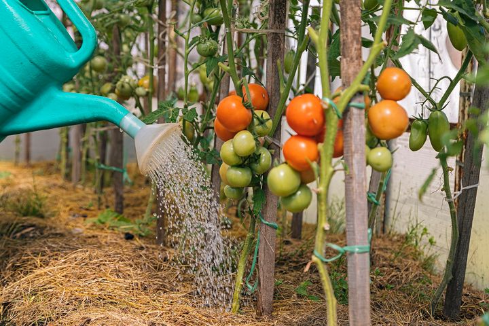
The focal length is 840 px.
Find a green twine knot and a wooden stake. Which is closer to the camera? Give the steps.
Green twine knot: pixel (345, 250), depth ~ 132.5 cm
Wooden stake: pixel (465, 207), depth ~ 167.9 cm
Comparison: 132.5 < 167.9
Closer to the camera: green twine knot
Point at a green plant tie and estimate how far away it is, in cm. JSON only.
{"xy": [256, 254], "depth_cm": 168.9}
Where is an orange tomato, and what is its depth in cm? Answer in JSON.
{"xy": [305, 115], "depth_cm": 132.2}
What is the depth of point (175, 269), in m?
1.947
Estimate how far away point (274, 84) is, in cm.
161.5
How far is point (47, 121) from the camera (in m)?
1.629
